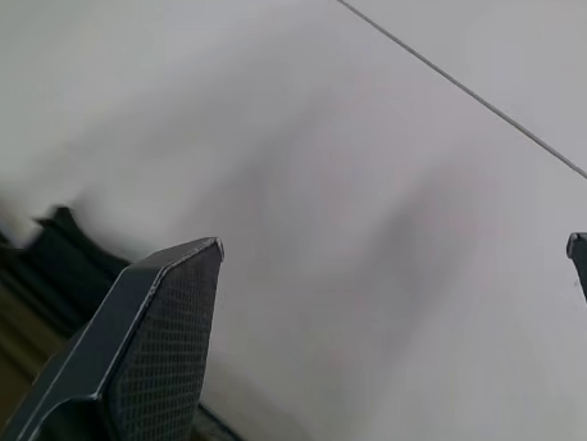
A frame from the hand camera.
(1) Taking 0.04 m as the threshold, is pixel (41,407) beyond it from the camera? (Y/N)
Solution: Y.
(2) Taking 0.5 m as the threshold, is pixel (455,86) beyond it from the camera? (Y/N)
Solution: N.
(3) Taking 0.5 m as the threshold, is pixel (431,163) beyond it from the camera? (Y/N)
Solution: N.
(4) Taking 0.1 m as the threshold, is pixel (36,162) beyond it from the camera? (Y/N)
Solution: Y.
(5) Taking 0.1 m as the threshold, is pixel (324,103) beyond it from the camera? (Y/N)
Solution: Y.
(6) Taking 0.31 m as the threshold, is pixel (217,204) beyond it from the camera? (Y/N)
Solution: N.
